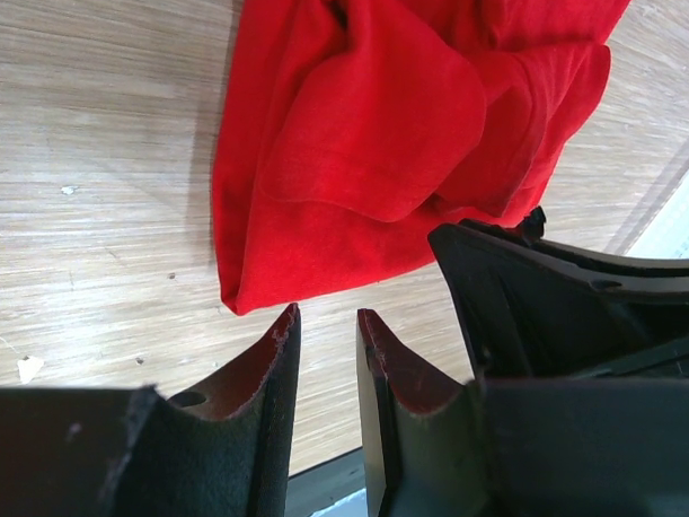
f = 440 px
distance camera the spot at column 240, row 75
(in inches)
Around 6.1 inches.

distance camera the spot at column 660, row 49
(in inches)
Around 11.8 inches.

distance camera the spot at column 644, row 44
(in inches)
Around 11.3 inches.

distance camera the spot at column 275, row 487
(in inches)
Around 3.1 inches.

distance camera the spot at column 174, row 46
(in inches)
Around 5.6 inches.

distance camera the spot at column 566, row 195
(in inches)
Around 14.3 inches.

